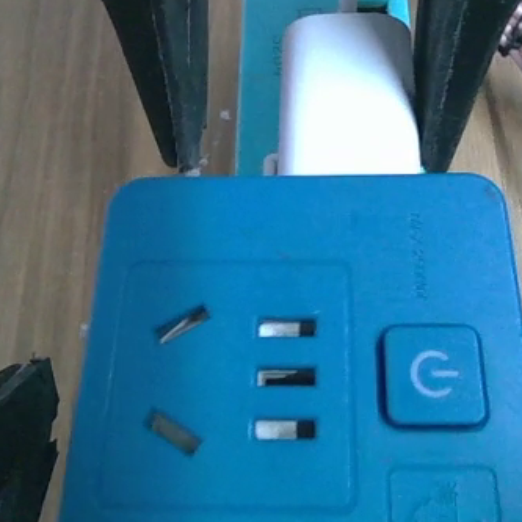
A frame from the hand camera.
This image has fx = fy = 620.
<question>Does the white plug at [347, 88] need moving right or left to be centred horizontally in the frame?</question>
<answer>left</answer>
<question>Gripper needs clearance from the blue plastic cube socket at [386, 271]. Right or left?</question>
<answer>left</answer>
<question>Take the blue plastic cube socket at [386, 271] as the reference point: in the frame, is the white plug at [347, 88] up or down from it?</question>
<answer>up</answer>
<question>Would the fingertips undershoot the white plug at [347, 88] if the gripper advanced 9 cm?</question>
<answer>No</answer>
